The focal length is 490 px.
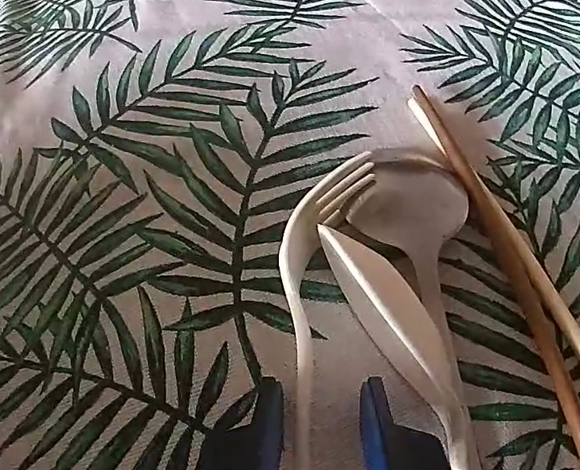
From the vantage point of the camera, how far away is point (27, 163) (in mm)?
183

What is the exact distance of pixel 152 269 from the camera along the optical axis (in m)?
0.152

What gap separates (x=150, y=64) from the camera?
8.33 inches

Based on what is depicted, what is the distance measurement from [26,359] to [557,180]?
19.7 cm

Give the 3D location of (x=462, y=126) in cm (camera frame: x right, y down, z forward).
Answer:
(6.7, -4.4, 18.1)

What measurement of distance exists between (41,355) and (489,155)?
0.562 feet

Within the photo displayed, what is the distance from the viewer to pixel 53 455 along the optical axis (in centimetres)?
12.0

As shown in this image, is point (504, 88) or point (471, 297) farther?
point (504, 88)

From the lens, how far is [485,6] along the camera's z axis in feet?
0.765

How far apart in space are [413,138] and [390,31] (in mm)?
73

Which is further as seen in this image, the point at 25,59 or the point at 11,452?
the point at 25,59

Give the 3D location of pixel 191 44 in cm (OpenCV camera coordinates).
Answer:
(-4.7, -9.1, 21.8)

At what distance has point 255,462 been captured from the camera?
0.084m

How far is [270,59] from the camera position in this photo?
207 millimetres

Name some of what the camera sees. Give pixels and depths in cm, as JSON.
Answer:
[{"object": "cream plastic fork", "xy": [299, 367], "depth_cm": 13.3}, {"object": "metal spoon", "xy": [422, 215], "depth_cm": 15.3}, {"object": "pale chopstick", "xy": [578, 340], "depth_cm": 12.7}, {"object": "cream knife", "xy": [388, 295], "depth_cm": 12.5}]

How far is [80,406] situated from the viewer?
12.8 cm

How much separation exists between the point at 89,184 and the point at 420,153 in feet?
0.404

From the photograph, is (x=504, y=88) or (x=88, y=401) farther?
(x=504, y=88)
